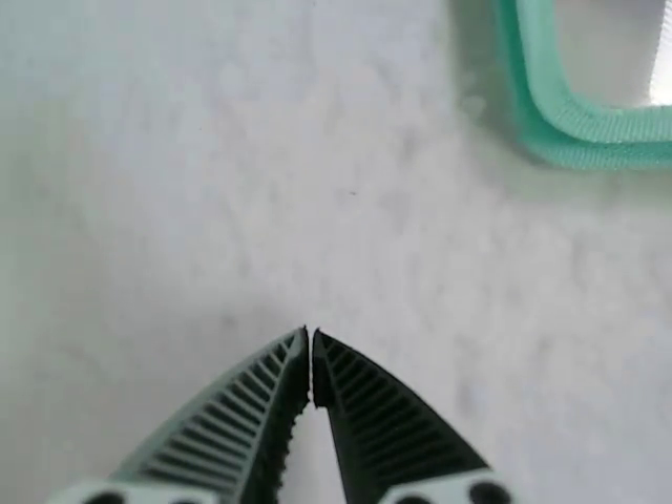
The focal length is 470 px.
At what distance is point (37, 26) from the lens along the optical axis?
201 millimetres

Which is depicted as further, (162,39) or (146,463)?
(162,39)

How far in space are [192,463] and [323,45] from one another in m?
0.164

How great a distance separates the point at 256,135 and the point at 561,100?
0.376ft

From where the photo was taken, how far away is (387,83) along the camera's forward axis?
0.190 metres

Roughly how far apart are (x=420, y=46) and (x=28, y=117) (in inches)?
6.40

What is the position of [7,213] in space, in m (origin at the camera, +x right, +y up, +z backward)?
(-0.130, 0.016, -0.188)

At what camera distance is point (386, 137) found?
0.612 ft

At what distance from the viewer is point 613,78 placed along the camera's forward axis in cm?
17.9

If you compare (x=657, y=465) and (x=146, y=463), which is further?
(x=657, y=465)

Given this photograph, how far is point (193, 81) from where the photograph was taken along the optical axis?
7.64 inches

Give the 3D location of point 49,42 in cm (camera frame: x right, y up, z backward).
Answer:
(-12.1, 8.9, -20.0)

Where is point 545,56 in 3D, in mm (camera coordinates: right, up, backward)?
(76, 72, -173)

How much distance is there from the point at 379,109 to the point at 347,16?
42 mm

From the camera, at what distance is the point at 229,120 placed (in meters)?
0.191

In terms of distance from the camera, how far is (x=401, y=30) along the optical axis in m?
0.192

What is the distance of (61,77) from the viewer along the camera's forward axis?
0.198m

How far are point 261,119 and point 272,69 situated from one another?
0.021m

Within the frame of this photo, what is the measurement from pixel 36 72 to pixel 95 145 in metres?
0.043

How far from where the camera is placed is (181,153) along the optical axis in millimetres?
189

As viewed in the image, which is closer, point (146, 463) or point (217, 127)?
point (146, 463)
